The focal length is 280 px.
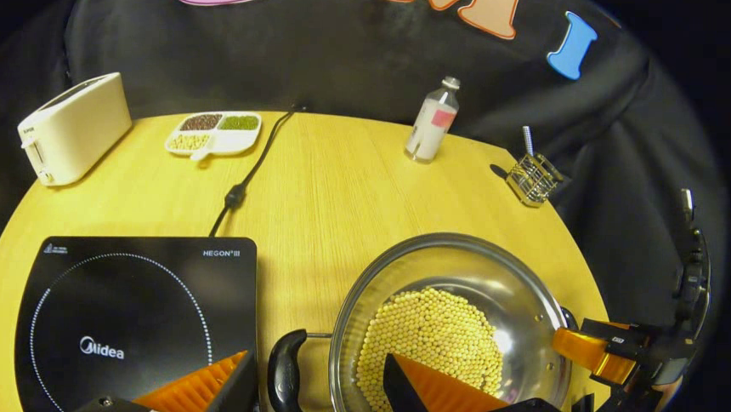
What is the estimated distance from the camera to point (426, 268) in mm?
255

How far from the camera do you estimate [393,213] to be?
1.224 feet

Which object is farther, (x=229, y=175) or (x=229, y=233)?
(x=229, y=175)

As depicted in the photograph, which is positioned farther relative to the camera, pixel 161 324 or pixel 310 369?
pixel 310 369

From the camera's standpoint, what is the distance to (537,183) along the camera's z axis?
47.1 centimetres

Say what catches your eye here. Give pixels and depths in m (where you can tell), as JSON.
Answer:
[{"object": "cream toaster", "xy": [74, 127]}, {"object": "wire holder", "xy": [533, 178]}, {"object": "bottle", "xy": [431, 118], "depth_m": 0.433}, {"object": "black induction cooktop", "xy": [135, 318], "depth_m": 0.132}]

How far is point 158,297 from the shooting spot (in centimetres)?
15.3

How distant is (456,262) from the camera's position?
0.852 feet

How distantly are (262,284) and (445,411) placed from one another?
21.6cm

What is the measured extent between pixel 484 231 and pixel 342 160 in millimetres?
260

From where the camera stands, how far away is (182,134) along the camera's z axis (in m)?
0.38

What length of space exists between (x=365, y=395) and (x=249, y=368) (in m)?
0.11

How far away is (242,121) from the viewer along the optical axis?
0.44m

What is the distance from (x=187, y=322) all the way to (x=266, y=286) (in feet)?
0.33

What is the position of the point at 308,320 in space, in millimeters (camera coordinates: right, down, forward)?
(-51, 121, 228)

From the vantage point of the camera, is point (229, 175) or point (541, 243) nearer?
point (229, 175)

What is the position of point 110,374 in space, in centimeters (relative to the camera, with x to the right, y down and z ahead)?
(-17.9, 13.1, 9.0)

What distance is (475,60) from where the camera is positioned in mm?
472
